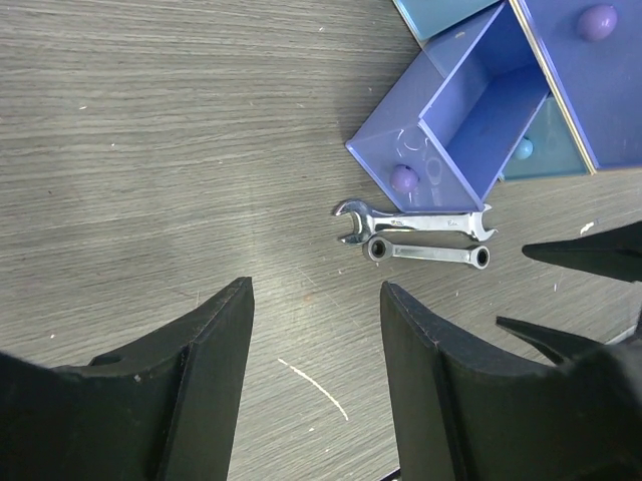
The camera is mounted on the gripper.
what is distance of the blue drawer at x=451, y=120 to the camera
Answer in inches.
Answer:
13.0 in
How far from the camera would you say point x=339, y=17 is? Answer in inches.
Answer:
10.8 in
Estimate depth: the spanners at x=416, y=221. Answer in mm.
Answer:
316 mm
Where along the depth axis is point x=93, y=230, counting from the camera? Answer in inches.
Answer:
8.0 in
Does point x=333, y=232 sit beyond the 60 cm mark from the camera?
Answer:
no
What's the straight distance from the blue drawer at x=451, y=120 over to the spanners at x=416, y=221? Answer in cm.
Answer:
9.4 cm
